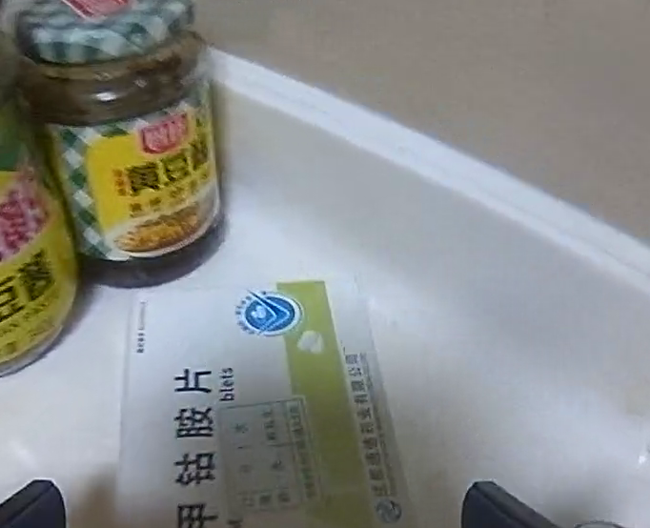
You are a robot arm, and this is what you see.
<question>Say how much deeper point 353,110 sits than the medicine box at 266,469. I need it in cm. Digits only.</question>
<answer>7.1</answer>
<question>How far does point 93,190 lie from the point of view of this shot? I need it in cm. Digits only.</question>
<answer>22.3</answer>
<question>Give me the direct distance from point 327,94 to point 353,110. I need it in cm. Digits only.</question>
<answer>1.3</answer>
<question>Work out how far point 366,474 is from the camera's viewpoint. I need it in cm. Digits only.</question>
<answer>16.5</answer>
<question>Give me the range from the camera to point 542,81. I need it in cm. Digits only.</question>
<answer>18.3</answer>
